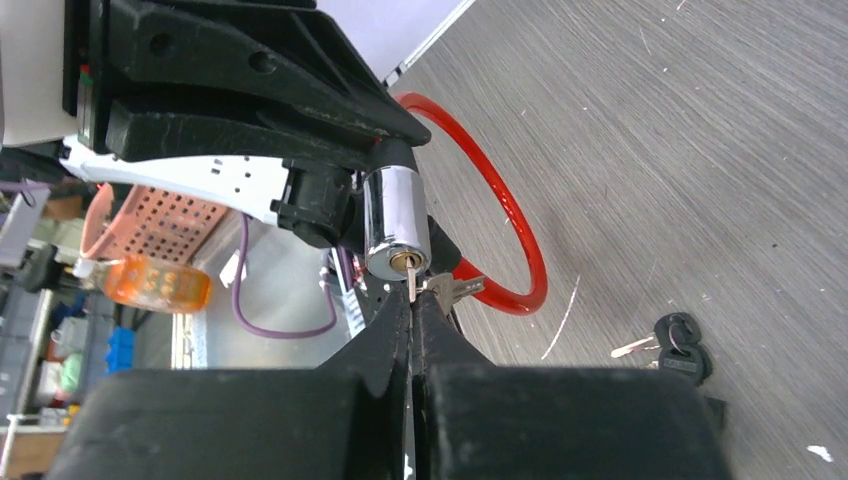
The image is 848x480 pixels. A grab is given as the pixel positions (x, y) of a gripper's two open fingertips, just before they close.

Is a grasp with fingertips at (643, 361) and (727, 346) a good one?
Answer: Yes

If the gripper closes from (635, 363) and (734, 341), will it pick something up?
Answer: Yes

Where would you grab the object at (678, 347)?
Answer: [[634, 360], [732, 336]]

